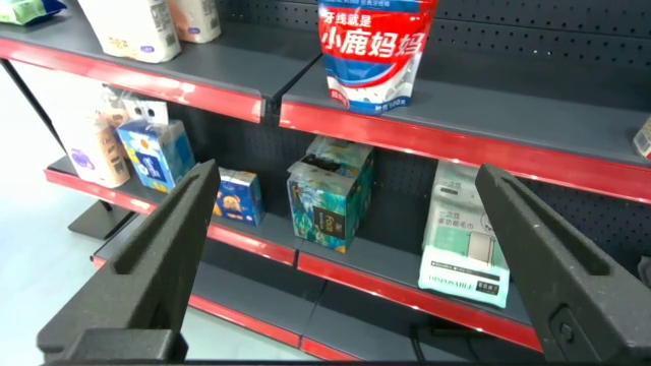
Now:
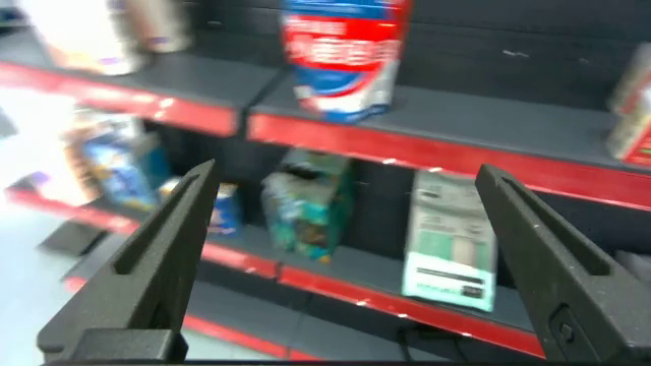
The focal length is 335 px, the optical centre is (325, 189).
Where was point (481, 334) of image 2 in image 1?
[493, 330]
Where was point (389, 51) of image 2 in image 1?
[416, 44]
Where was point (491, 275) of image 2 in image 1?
[506, 271]
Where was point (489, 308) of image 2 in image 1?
[503, 304]
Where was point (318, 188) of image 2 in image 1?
[339, 179]
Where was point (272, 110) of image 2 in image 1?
[299, 99]
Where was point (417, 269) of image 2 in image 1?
[432, 263]
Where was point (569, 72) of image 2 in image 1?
[597, 71]
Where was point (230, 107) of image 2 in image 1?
[258, 96]
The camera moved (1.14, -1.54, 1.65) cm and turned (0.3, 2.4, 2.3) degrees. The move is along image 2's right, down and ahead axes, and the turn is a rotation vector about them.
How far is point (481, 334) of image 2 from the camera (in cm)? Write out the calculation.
Match in image 1: (493, 330)
Lens distortion: small
Corrected for the turn = (493, 330) rotated by (-0.3, -2.4, -2.3) degrees = (482, 323)
Disparity in y = 323 - 334 = -11 px
Pixels from centre = 323 - 189 = 134 px
Depth = (focal length × move down - pixels from centre × move ahead) / disparity = (335 × (-1.54) - 134 × 1.65) / (-11) = (-515.9 - 221.1) / (-11) = -737 / (-11) = 67.0 cm
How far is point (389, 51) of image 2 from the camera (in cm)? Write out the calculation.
Match in image 1: (416, 44)
Lens distortion: small
Corrected for the turn = (416, 44) rotated by (-0.3, -2.4, -2.3) degrees = (395, 44)
Disparity in y = 44 - 51 = -7 px, too small to triangulate
Estimated depth ≈ 40.9 cm
